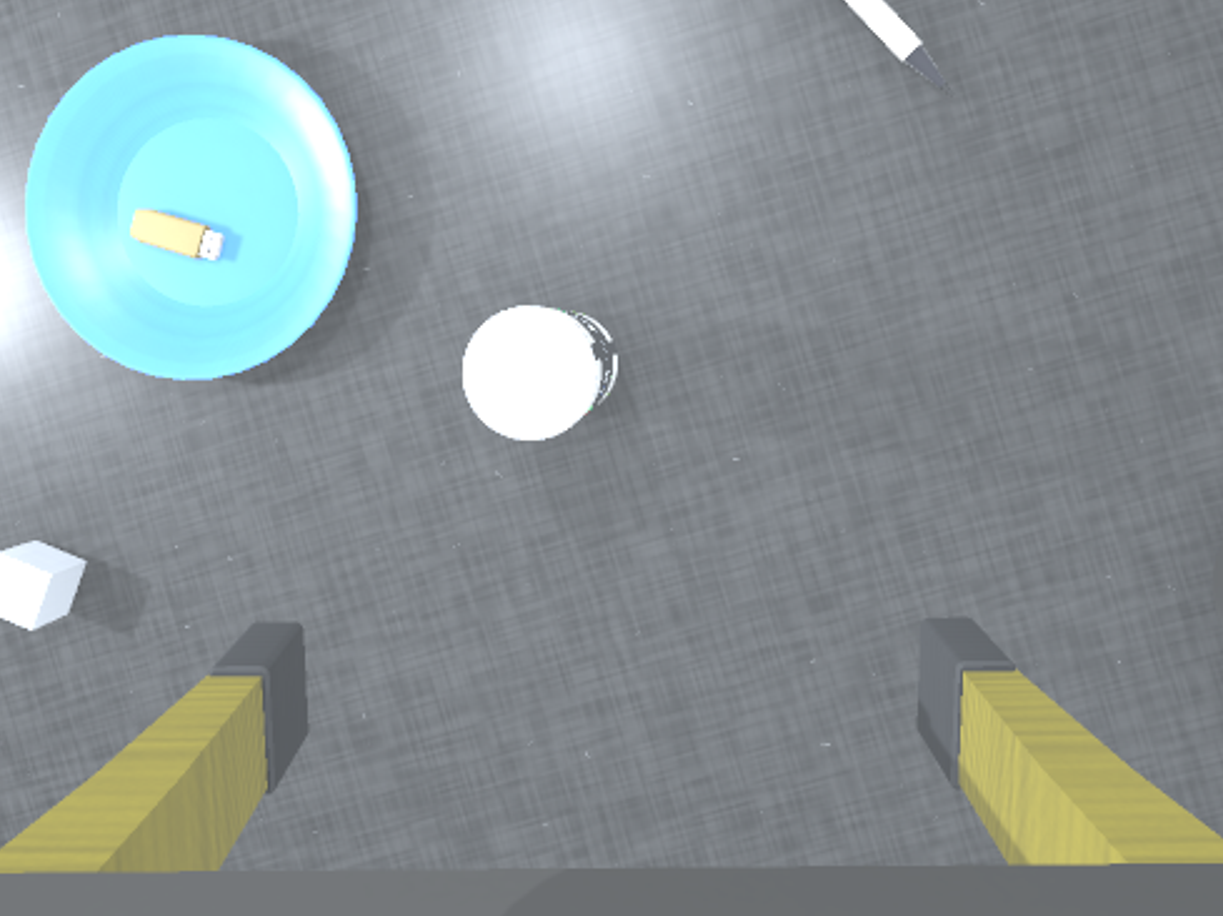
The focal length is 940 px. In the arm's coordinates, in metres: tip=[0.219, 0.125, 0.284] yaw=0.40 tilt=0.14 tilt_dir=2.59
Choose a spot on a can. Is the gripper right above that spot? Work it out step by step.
Can: at (538, 371)
Where the gripper would land: (664, 428)
Error right in the image ≈ -0.046 m
Error up in the image ≈ 0.036 m
Image right, in the arm's axes = (cos(yaw), sin(yaw)) = (cos(0.40), sin(0.40)) = (0.921, 0.389)
Image up, in the arm's axes = (-sin(yaw), cos(yaw)) = (-0.389, 0.921)
Move = error right × image right + error up × image up = -0.046 × (0.921, 0.389) + 0.036 × (-0.389, 0.921) = (-0.056, 0.015) m
New position = tip + move = (0.219, 0.125) + (-0.056, 0.015) = (0.163, 0.140) m
Length of the move = √((-0.056)² + 0.015²) = 0.058 m
Lined up (within 0.02 m)? 0.058 ≥ 0.02, so no
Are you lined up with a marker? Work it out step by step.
Marker: at (876, 16)
Where the gripper would land: (664, 428)
Error right in the image ≈ 0.107 m
Error up in the image ≈ 0.209 m
Image right, in the arm's axes = (cos(yaw), sin(yaw)) = (cos(0.40), sin(0.40)) = (0.921, 0.389)
Image up, in the arm's axes = (-sin(yaw), cos(yaw)) = (-0.389, 0.921)
Move = error right × image right + error up × image up = 0.107 × (0.921, 0.389) + 0.209 × (-0.389, 0.921) = (0.017, 0.234) m
New position = tip + move = (0.219, 0.125) + (0.017, 0.234) = (0.236, 0.359) m
Length of the move = √(0.017² + 0.234²) = 0.235 m
Lined up (within 0.02 m)? 0.235 ≥ 0.02, so no
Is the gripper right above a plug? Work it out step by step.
Plug: at (176, 234)
Where the gripper would land: (664, 428)
Error right in the image ≈ -0.259 m
Error up in the image ≈ 0.103 m
Image right, in the arm's axes = (cos(yaw), sin(yaw)) = (cos(0.40), sin(0.40)) = (0.921, 0.389)
Image up, in the arm's axes = (-sin(yaw), cos(yaw)) = (-0.389, 0.921)
Move = error right × image right + error up × image up = -0.259 × (0.921, 0.389) + 0.103 × (-0.389, 0.921) = (-0.279, -0.006) m
New position = tip + move = (0.219, 0.125) + (-0.279, -0.006) = (-0.060, 0.119) m
Length of the move = √((-0.279)² + (-0.006)²) = 0.279 m
Lined up (within 0.02 m)? 0.279 ≥ 0.02, so no
